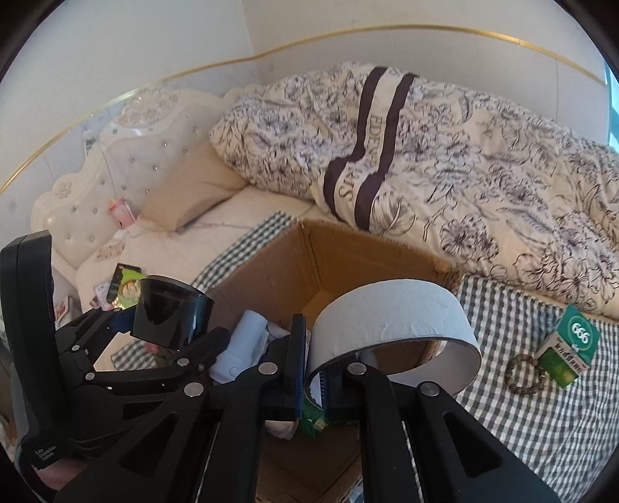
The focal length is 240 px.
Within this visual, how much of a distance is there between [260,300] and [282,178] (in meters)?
0.40

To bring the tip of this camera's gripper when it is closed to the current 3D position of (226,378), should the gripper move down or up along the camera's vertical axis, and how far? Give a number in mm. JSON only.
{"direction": "down", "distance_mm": 92}

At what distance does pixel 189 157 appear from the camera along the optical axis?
82.5 cm

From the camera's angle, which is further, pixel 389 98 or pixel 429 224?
pixel 389 98

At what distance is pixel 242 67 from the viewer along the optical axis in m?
1.12

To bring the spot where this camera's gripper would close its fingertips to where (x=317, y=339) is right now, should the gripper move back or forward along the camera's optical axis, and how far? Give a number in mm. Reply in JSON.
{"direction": "back", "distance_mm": 36}

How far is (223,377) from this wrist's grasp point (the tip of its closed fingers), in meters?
0.16

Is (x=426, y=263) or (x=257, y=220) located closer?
(x=426, y=263)

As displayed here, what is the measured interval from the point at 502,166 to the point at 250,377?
63.7 cm

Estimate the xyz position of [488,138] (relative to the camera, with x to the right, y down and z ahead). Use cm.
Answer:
(47.2, -32.0, 43.5)

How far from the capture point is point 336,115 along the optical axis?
0.64 metres

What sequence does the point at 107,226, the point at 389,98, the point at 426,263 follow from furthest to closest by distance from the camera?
the point at 107,226 > the point at 389,98 > the point at 426,263

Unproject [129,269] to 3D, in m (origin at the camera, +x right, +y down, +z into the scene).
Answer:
(-0.467, 0.026, 0.491)

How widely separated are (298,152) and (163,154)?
79.8 centimetres

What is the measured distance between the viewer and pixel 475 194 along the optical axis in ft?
1.30

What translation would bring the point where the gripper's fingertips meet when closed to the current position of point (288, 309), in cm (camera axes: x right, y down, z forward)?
(-3.4, 4.0, 23.7)

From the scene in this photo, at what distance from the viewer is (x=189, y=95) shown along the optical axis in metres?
0.92

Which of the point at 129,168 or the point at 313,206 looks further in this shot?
the point at 129,168

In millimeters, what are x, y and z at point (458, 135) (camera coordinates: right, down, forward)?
(397, -332, 482)

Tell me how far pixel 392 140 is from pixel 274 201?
38.8 centimetres

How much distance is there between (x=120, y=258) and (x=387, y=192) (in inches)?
33.49

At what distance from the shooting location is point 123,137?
0.73 meters

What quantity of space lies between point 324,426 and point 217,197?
737 mm

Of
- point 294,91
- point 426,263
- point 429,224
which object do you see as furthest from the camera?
point 294,91

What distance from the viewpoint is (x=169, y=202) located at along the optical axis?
0.69 m

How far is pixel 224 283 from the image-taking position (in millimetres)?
265

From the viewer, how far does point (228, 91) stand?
1.12 m
